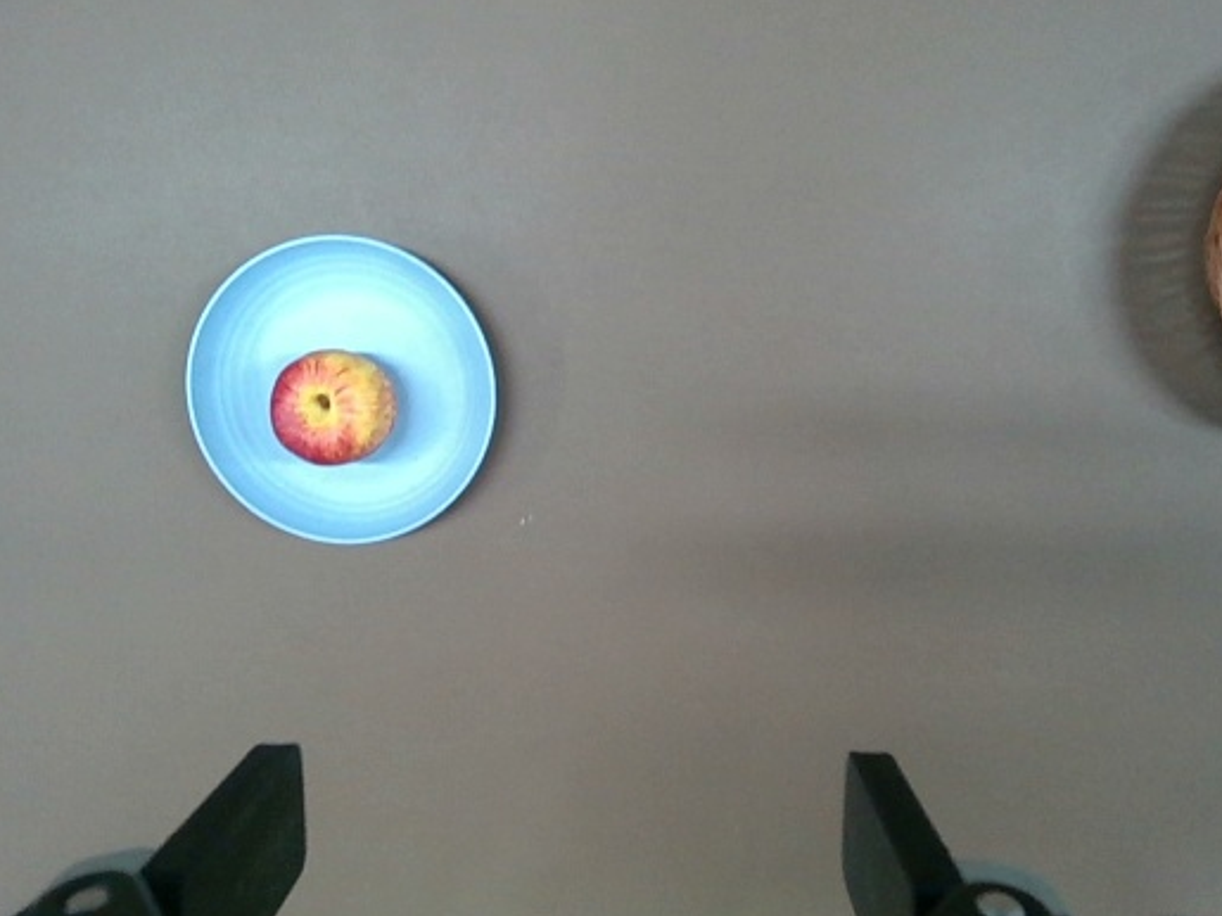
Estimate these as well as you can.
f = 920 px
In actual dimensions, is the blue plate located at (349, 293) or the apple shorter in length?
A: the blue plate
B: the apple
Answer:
B
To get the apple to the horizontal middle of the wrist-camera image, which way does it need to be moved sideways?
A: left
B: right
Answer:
B
